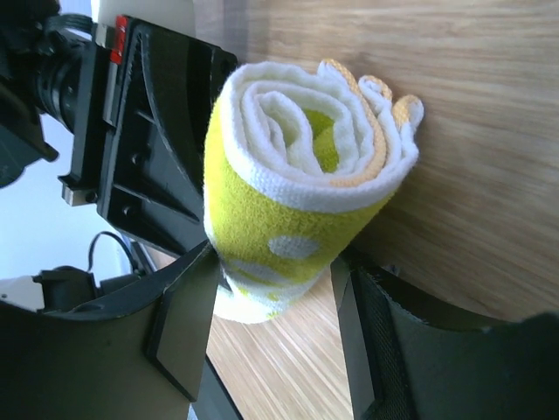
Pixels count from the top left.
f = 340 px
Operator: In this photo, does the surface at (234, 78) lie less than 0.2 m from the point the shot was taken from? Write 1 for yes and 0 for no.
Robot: 1
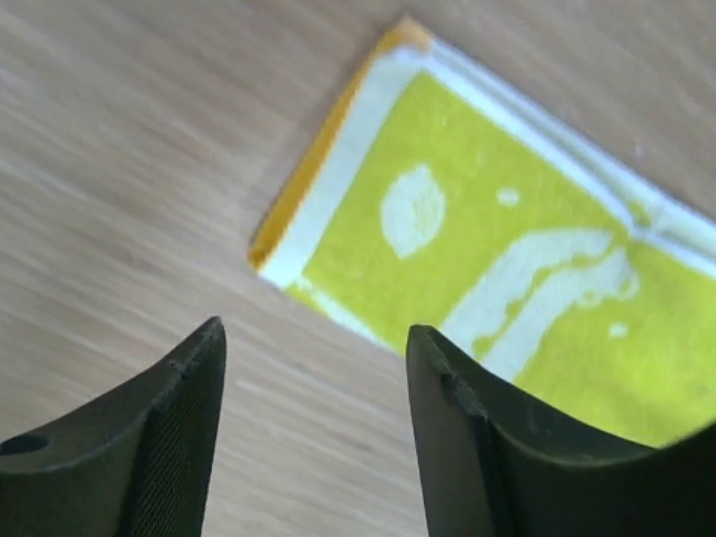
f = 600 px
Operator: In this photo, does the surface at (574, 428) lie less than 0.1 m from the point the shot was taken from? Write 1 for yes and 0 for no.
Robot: 1
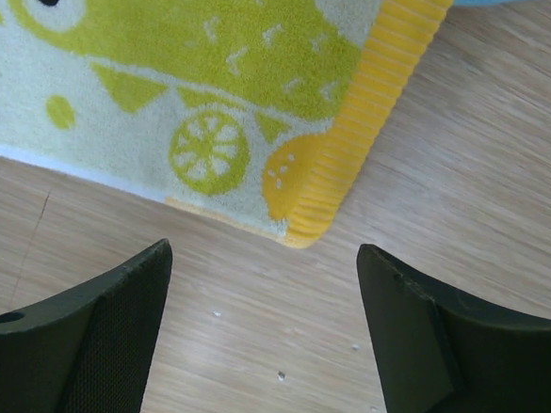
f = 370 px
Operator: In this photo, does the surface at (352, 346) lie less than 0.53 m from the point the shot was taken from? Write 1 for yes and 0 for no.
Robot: 1
